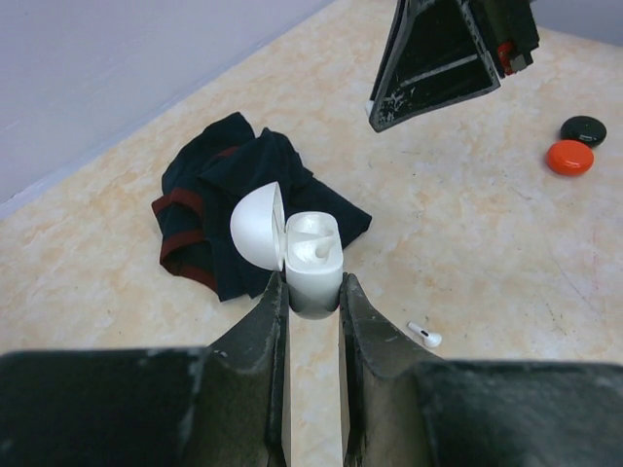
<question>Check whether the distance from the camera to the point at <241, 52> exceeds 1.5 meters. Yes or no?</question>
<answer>No.</answer>
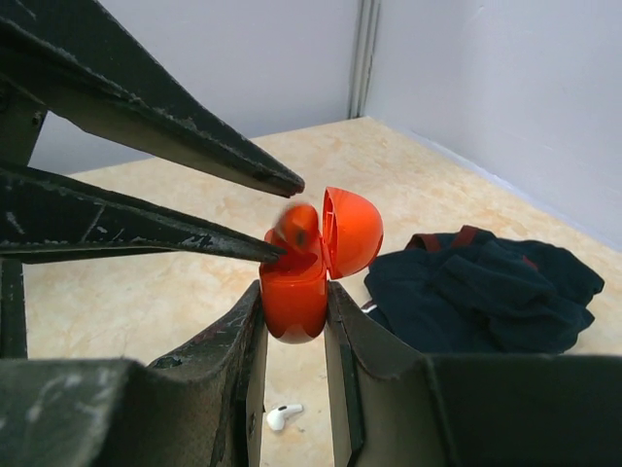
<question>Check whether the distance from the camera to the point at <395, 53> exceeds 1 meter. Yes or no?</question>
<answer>No.</answer>
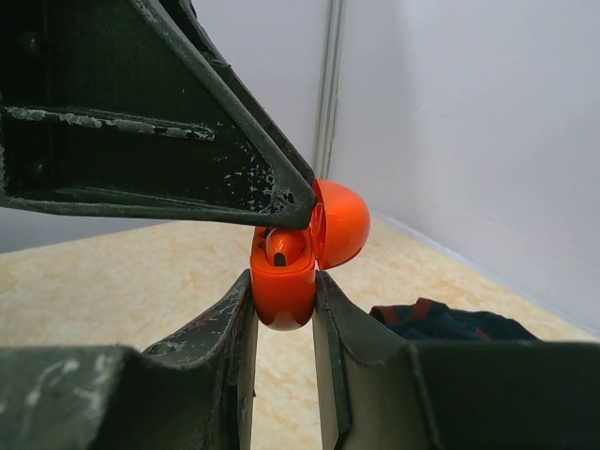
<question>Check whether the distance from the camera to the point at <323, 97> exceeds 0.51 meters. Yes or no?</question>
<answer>Yes.</answer>
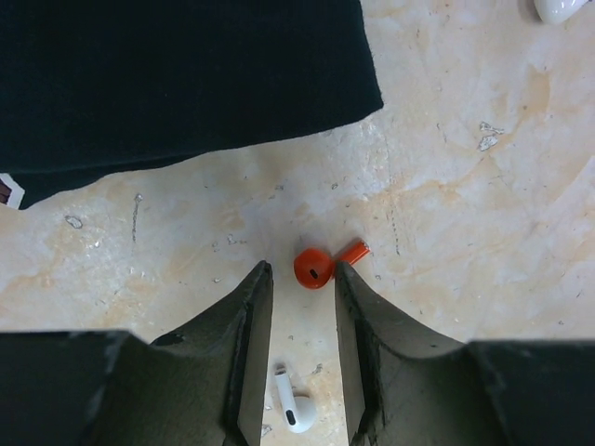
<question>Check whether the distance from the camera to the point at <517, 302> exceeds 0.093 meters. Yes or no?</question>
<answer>Yes.</answer>
